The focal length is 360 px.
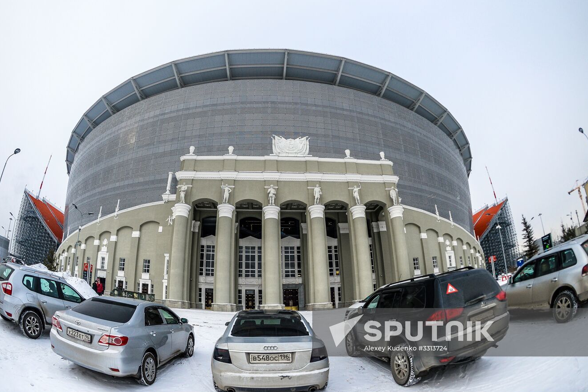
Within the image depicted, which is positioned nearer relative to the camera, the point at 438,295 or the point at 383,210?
the point at 438,295

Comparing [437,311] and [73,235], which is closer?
[437,311]

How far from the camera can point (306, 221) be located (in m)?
33.8

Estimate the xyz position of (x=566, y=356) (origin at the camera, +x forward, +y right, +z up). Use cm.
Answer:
(646, 477, -280)

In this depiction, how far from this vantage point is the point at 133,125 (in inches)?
1885

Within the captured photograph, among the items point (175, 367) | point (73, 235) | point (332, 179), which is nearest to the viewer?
point (175, 367)

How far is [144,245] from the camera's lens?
38.8 m

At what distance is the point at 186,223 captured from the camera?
2929cm

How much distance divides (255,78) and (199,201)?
76.8 ft

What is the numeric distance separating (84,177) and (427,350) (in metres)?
55.8

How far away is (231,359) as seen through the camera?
19.7 ft

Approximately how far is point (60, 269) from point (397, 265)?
46005 millimetres

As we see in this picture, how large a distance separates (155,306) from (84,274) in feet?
121

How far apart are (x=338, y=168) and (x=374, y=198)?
13.4ft

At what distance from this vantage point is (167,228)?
3849 centimetres

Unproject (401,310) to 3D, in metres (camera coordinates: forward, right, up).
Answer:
(7.14, 2.09, -2.24)

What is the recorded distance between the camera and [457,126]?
198ft

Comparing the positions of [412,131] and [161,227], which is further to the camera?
[412,131]

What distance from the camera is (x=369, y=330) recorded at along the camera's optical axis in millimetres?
8170

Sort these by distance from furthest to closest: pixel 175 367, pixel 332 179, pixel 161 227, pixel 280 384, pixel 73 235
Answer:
1. pixel 73 235
2. pixel 161 227
3. pixel 332 179
4. pixel 175 367
5. pixel 280 384

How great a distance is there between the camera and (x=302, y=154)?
35405 millimetres

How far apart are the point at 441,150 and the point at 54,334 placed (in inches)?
2178

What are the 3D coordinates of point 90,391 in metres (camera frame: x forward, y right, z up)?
(6.27, -3.51, -3.36)
